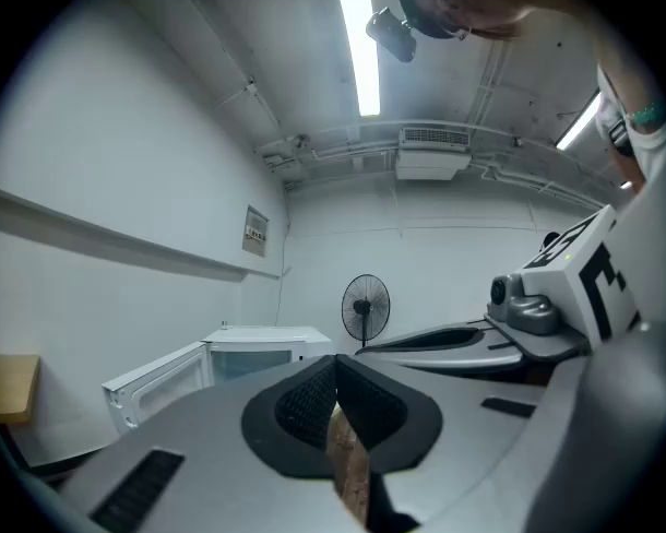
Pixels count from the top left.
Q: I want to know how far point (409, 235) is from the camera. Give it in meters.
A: approx. 2.16 m
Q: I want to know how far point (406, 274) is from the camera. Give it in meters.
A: approx. 2.06 m
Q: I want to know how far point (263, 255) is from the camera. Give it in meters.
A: approx. 2.04 m
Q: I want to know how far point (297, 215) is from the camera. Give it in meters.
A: approx. 2.60 m
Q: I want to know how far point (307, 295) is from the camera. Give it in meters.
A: approx. 2.26 m
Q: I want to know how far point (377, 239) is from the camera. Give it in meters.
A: approx. 2.24 m
